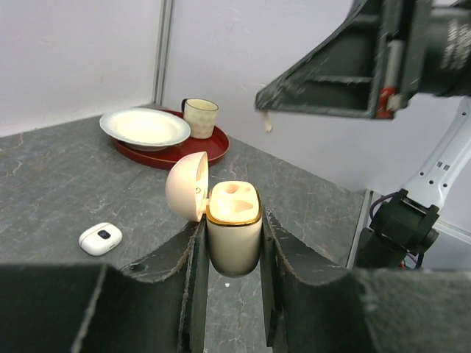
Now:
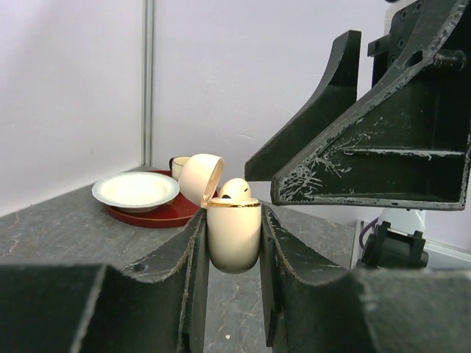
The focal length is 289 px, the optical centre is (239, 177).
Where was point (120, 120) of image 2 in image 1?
[133, 50]
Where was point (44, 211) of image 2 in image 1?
[49, 136]
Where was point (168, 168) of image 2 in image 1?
[179, 109]
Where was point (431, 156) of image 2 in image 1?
moved
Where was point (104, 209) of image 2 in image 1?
[111, 142]
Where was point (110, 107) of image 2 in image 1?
[123, 34]
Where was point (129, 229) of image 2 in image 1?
[135, 167]
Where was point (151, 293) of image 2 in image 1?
on the gripper
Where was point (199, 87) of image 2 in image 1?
[222, 24]
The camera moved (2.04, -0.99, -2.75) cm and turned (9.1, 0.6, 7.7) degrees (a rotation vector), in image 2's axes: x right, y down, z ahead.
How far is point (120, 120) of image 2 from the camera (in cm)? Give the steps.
In image 1: (133, 50)
Lens distortion: small
With the camera's turn undone = (133, 50) rotated by (-9.1, -0.6, -7.7) degrees = (123, 116)
Shift in y = 116 - 120 = -4 px, too small to triangulate
Depth: about 89.5 cm
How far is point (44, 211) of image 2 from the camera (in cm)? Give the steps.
In image 1: (49, 136)
Lens distortion: small
With the camera's turn undone = (49, 136) rotated by (-9.1, -0.6, -7.7) degrees = (44, 208)
Shift in y = 208 - 211 = -3 px, too small to triangulate
Depth: about 65.1 cm
